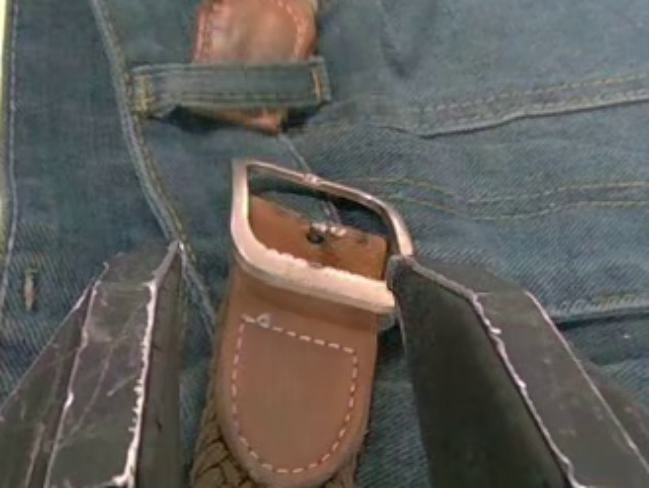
From the viewpoint of this photo, pixel column 509, row 429 is 2.8 in away.
The camera's distance to pixel column 117, row 105 comes out to 7.5 in.
Between pixel column 306, row 6 and pixel column 517, row 18, the one closer to the camera is pixel column 306, row 6.
Looking through the camera, pixel column 584, row 441 is about 2.6 in away.
